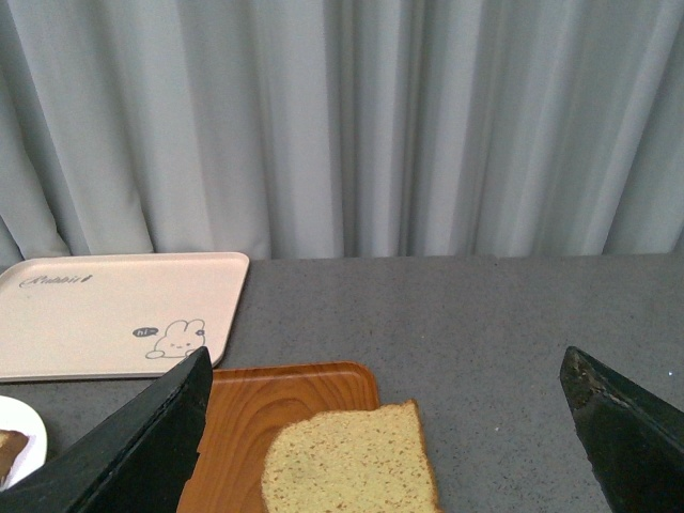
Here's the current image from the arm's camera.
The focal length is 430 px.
depth of point (230,127) -> approx. 0.607 metres
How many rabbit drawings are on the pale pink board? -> There is one rabbit drawing on the board.
Point (623,238) is less than 2 metres from camera, true? True or false? -> true
Please compare the slice located at (352,467) and point (124,103) and say which is nearer to the camera. -> the slice located at (352,467)
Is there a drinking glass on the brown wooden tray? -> No, there is no drinking glass on the brown wooden tray.
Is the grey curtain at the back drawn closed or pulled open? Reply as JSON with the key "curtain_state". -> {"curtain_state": "closed"}
I'd like the distance from the camera to point (479,207). -> approx. 0.725 metres
